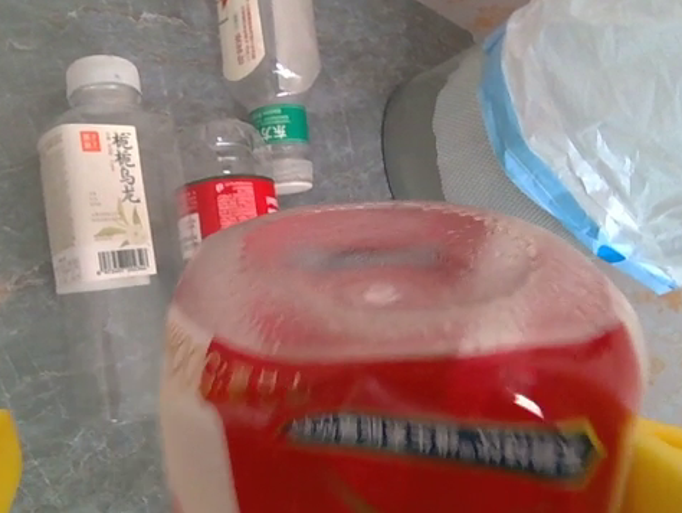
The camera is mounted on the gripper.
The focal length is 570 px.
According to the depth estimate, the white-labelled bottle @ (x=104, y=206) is 27 cm from the camera.
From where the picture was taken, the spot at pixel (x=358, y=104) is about 52 cm away.
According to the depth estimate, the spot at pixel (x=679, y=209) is 38 cm from the camera.
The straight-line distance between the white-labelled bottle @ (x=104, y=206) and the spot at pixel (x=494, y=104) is 29 cm.
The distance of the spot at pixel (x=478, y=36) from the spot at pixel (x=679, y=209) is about 44 cm.
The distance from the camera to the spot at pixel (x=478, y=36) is 74 cm.
